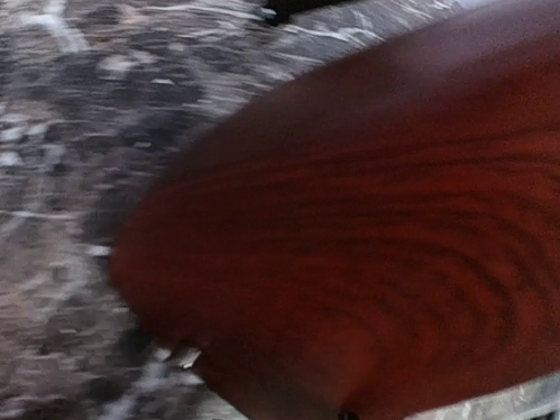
I'd like to know the distance between the spot at (141, 183) and the spot at (369, 170). I need it in centimeters.
=> 10.3 centimeters
I'd like to know the distance between the spot at (272, 194) and the spot at (174, 270). I need it in centimeters.
=> 3.9 centimeters
I'd like to know the distance between the spot at (159, 334) and the spot at (152, 62). I need it in centimeters.
=> 11.8 centimeters
At what distance from the camera does the spot at (329, 55) appear in centimeters?
=> 24.0 centimeters
What's the distance to the spot at (174, 270) from the camera position in centimeters?
=> 9.5 centimeters
If you measured from the camera, would the spot at (141, 183) or the spot at (159, 334) be closer?
=> the spot at (159, 334)
